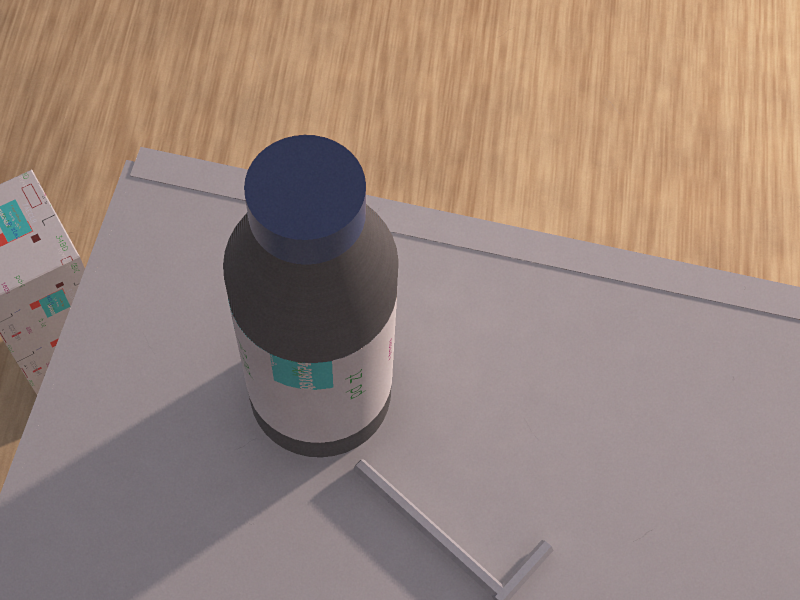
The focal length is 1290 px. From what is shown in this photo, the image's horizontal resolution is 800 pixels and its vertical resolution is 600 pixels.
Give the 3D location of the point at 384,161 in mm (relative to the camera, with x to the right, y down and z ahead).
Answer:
(-13, -116, 1083)

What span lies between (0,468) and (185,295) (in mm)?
565

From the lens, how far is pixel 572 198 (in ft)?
3.518

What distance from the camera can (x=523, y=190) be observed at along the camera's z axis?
107.4 cm

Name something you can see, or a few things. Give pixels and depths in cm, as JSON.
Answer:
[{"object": "hex key", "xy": [451, 545], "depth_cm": 41.3}]

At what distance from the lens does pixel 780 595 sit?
0.414 meters

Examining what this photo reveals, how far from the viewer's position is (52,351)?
0.879 m

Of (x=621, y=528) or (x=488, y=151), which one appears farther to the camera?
(x=488, y=151)

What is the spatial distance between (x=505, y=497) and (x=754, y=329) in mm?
109

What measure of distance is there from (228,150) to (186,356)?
2.163ft

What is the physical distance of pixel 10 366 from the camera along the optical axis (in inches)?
39.11

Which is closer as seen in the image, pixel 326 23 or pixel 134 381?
pixel 134 381

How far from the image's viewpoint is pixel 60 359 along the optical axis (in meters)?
0.442

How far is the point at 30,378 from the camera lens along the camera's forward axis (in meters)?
0.894

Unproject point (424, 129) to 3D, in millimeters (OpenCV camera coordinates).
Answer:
(21, -145, 1098)

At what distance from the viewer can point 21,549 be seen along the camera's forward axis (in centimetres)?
41.3

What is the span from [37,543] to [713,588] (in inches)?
8.56

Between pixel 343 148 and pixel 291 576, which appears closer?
pixel 343 148
